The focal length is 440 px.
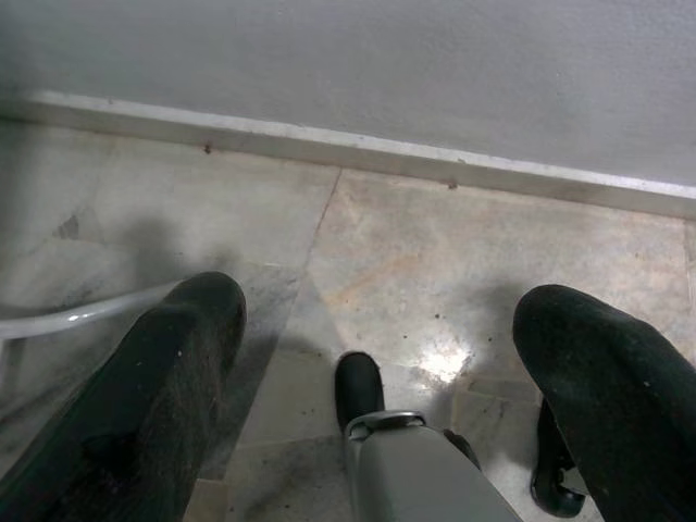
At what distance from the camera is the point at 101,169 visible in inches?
27.82

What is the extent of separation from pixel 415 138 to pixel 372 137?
2.40 inches

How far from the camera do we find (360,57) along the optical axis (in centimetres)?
44.2

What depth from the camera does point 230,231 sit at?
2.270 ft

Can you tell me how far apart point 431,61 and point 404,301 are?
1.189 ft

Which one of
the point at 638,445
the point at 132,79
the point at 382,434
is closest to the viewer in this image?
the point at 638,445

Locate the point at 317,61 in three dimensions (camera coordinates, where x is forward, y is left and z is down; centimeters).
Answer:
(45.9, 4.1, -21.2)

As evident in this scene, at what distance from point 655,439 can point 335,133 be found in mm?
597

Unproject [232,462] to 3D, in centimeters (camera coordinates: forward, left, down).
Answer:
(63.7, 18.0, 29.1)

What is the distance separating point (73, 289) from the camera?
68.2cm

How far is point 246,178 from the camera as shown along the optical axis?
0.700m

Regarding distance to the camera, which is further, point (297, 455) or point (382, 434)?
point (297, 455)

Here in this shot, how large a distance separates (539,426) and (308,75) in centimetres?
58.2

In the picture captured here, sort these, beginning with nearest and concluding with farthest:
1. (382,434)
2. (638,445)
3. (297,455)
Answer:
(638,445), (382,434), (297,455)

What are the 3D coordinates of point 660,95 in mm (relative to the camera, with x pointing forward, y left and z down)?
(433, -301, -166)

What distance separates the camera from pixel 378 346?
0.674m

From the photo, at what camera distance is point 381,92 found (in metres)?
0.501

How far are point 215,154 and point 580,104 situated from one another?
1.710 ft

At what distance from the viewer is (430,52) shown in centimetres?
41.9

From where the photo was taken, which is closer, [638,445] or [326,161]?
[638,445]

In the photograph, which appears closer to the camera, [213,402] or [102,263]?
[213,402]

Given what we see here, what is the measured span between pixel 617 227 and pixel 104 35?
758mm

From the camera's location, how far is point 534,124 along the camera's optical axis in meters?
0.520
